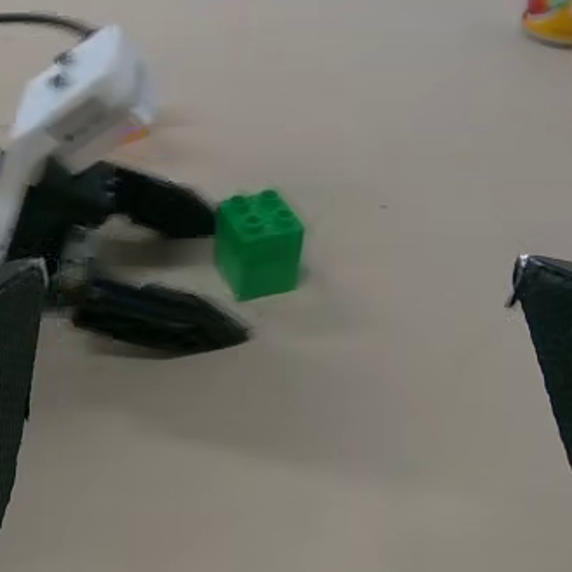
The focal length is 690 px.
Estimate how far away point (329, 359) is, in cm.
27.9
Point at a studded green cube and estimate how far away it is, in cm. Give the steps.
Position in the image: (261, 235)
Edge pixels: (250, 194), (268, 294)
Size in pixels = √((268 − 250)² + (294 − 194)²) = 102 px
Actual size ≈ 4.5 cm
Distance from the camera = focal length × actual size / size in pixels = 690 × 4.5 / 102 = 30.4 cm
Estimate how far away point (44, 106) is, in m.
0.24
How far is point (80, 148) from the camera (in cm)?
24.4
